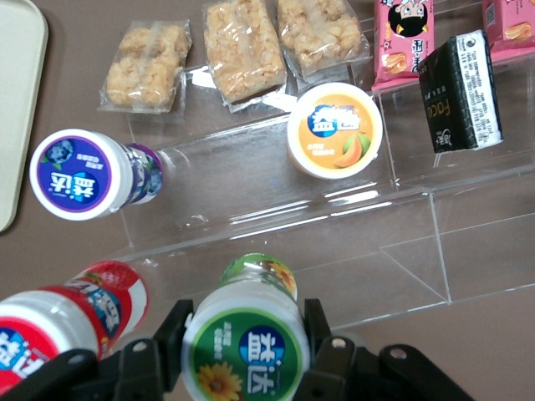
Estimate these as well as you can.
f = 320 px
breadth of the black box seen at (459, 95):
4.9cm
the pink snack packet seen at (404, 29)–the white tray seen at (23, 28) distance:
39.6cm
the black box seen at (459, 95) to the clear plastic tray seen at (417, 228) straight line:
18.0cm
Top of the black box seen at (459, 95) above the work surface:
14.5cm
